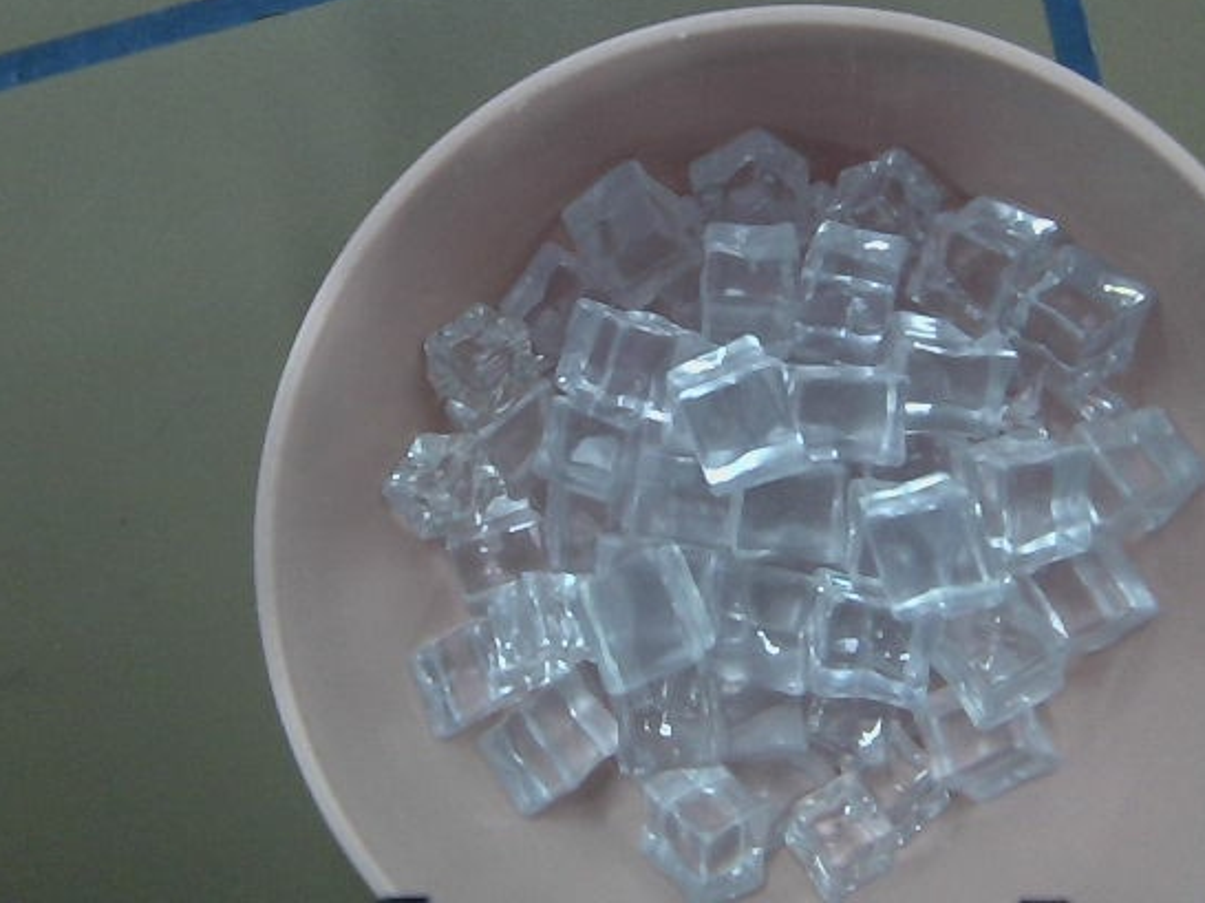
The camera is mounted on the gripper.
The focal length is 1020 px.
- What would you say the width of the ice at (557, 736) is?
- 2.8 cm
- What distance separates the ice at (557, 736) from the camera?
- 23.6 cm
